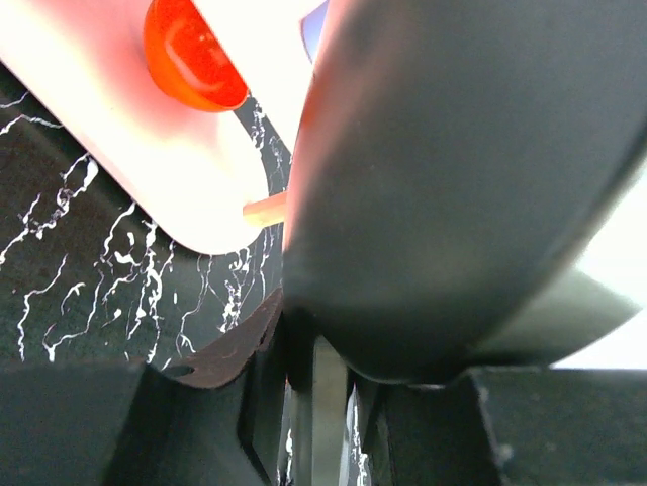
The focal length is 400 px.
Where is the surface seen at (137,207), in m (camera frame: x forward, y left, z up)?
(0.365, 0.174, 0.037)

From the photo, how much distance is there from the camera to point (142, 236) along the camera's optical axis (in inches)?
14.26

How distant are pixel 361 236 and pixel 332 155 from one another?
0.02 m

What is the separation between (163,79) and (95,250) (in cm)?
16.3

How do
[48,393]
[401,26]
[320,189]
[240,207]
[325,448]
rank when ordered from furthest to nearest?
[240,207] > [325,448] > [320,189] > [401,26] > [48,393]

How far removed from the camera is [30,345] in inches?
10.62

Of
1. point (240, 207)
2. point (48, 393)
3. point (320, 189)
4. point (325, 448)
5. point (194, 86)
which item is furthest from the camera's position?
point (240, 207)

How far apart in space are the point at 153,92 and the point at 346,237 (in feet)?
1.22

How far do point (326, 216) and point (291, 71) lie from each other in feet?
0.73

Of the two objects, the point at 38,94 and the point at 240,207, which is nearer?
the point at 38,94

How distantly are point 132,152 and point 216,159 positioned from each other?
0.328ft

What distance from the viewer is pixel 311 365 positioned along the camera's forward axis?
9.5 cm

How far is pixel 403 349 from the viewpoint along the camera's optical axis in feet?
0.21

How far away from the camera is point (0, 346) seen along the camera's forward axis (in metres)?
0.26

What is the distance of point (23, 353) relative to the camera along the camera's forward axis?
0.27 m

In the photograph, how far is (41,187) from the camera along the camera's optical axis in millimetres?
297

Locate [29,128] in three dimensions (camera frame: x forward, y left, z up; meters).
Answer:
(0.300, 0.227, 0.091)

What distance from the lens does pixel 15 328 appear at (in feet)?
0.87

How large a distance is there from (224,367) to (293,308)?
27 mm

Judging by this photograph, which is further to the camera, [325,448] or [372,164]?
[325,448]

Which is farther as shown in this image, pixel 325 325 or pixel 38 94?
pixel 38 94

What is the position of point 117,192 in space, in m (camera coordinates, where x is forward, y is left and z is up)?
(0.351, 0.186, 0.048)

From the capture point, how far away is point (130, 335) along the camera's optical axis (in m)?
0.33
